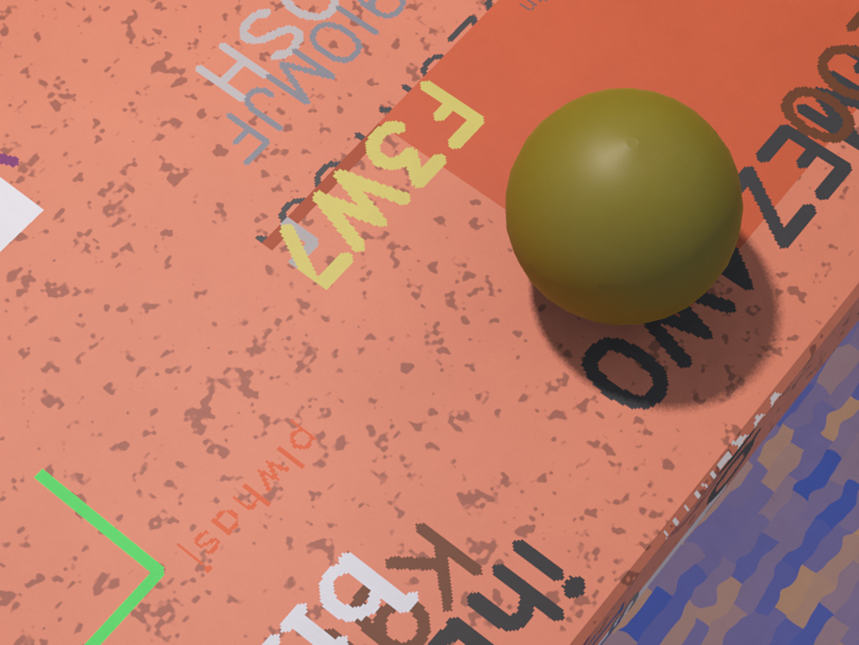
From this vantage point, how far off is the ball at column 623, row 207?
Relative to the camera, the ball at column 623, row 207 sits at a depth of 0.414 metres.
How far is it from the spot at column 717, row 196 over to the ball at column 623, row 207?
The Euclidean distance from the spot at column 717, row 196 to the ball at column 623, row 207 measures 0.024 metres.
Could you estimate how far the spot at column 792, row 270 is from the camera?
The spot at column 792, row 270 is at a depth of 0.466 metres.
